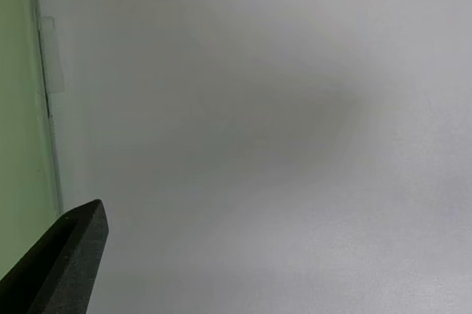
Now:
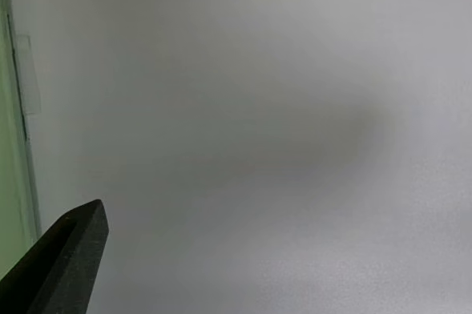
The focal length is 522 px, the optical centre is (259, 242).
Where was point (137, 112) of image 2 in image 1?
[154, 92]
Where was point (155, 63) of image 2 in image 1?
[171, 46]
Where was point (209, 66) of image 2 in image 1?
[222, 49]
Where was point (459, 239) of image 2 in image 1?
[454, 214]
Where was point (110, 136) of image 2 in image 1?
[128, 114]
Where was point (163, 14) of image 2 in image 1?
[179, 0]
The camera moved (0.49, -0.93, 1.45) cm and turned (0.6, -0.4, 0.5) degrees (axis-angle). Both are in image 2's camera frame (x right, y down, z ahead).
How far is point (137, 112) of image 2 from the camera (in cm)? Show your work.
Match in image 1: (154, 92)
Lens distortion: small
Without the rotation = (154, 92) rotated by (-0.6, 0.4, -0.5) degrees = (157, 99)
Shift in x = 157 − 137 = 20 px
Pixels from centre = 157 − 259 = -102 px
Depth = (focal length × move right − pixels from centre × move ahead) / shift = (522 × 0.49 − (-102) × 1.45) / 20 = (255.78 − (-147.9)) / 20 = 403.68 / 20 = 20.2 cm
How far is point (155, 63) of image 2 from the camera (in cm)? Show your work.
Match in image 1: (171, 46)
Lens distortion: small
Without the rotation = (171, 46) rotated by (-0.6, 0.4, -0.5) degrees = (173, 53)
Shift in x = 173 − 155 = 18 px
Pixels from centre = 173 − 259 = -86 px
Depth = (focal length × move right − pixels from centre × move ahead) / shift = (522 × 0.49 − (-86) × 1.45) / 18 = (255.78 − (-124.7)) / 18 = 380.48 / 18 = 21.1 cm
